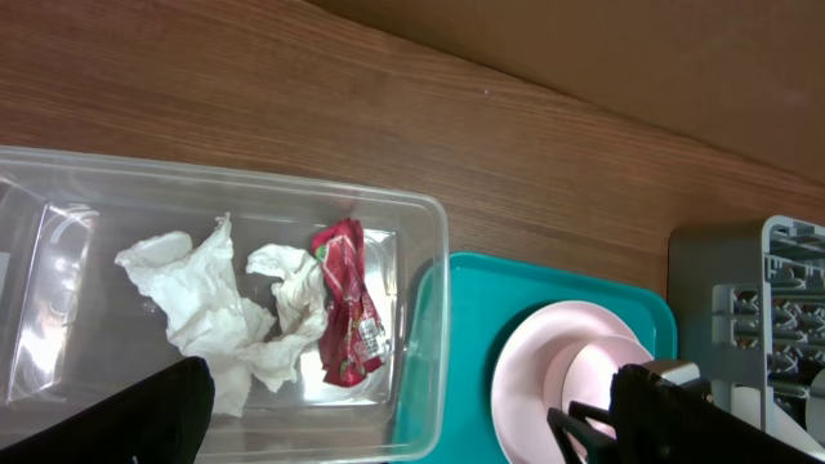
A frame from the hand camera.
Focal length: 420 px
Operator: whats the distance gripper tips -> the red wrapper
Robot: About 10.4 in.
